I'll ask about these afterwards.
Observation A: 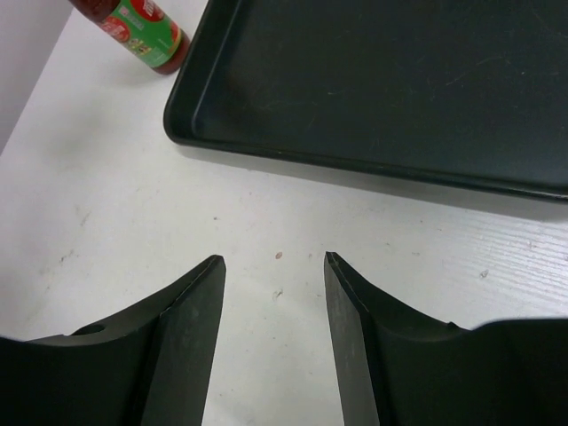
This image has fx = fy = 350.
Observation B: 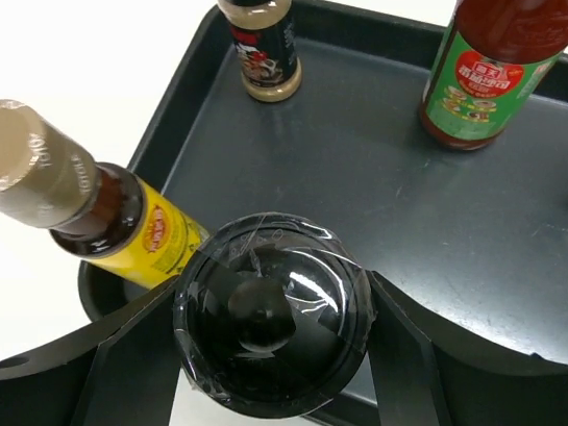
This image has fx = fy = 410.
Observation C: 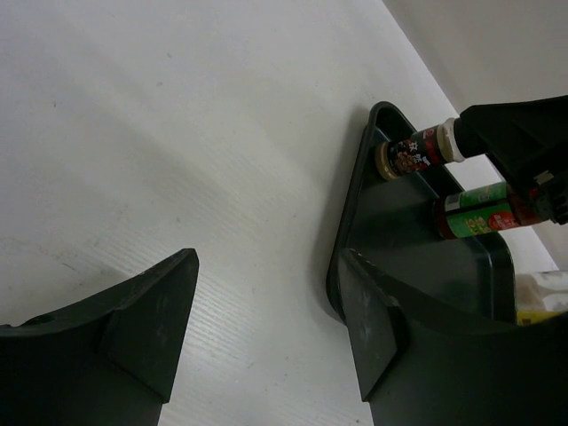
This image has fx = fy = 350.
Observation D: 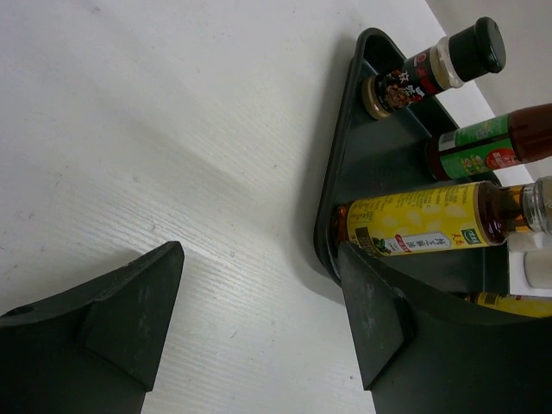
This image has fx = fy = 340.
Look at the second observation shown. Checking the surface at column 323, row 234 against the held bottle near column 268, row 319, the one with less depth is the held bottle near column 268, row 319.
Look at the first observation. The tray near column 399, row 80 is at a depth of 0.245m.
